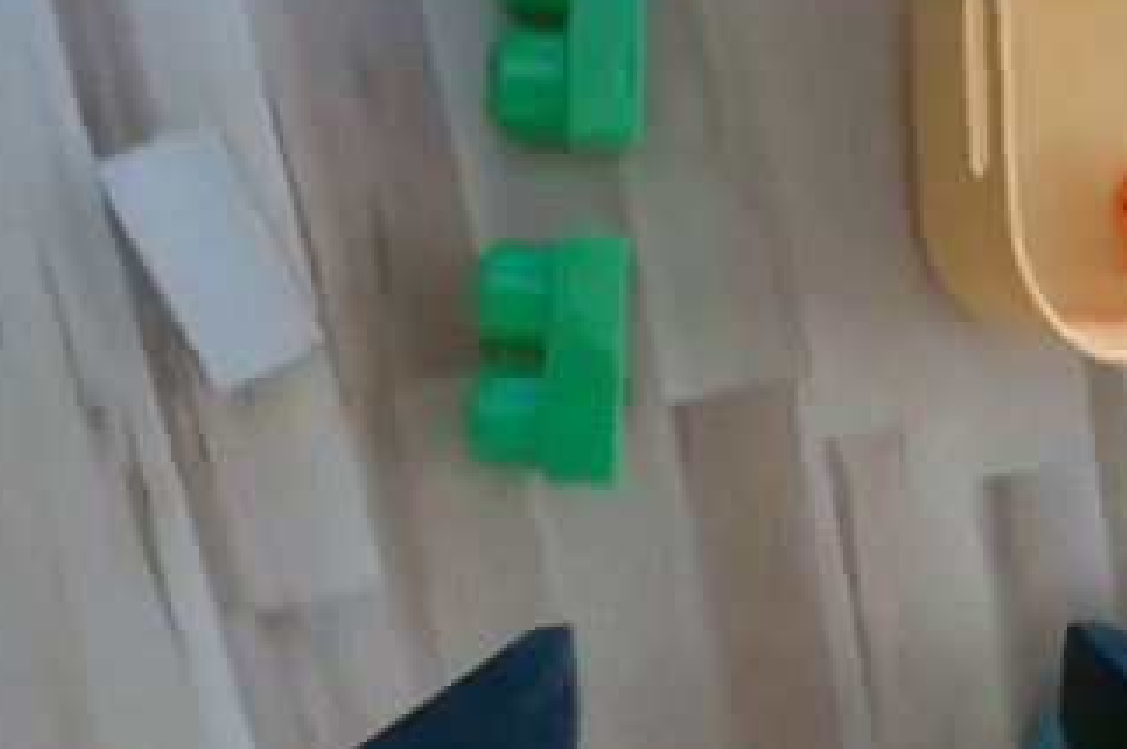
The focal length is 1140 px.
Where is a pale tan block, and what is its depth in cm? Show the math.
Location: (208, 253)
Opposite edges: (152, 140), (268, 371)
Apparent size = sqrt((268 - 152)**2 + (371 - 140)**2) = 258 px
Real size ~ 6.2 cm
Depth = focal length * real size / apparent size = 1140 * 6.2 / 258 = 27.4 cm
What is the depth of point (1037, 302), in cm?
27.1
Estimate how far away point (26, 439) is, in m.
0.29
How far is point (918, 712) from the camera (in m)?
0.36
